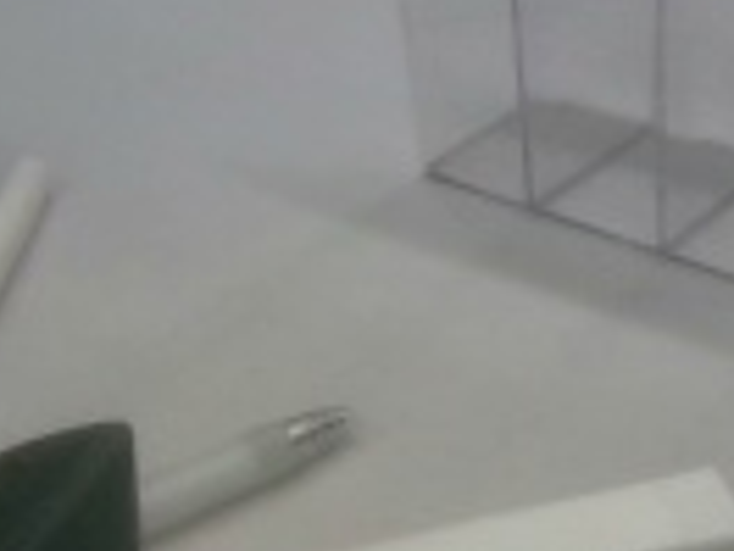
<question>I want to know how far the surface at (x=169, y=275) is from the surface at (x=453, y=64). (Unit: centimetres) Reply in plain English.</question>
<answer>The distance from the surface at (x=169, y=275) to the surface at (x=453, y=64) is 9.3 cm.</answer>
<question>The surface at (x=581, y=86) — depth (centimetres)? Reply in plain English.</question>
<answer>From the viewpoint of this photo, the surface at (x=581, y=86) is 29.4 cm away.</answer>
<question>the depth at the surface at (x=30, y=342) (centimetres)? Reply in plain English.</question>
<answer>The surface at (x=30, y=342) is at a depth of 30.7 cm.</answer>
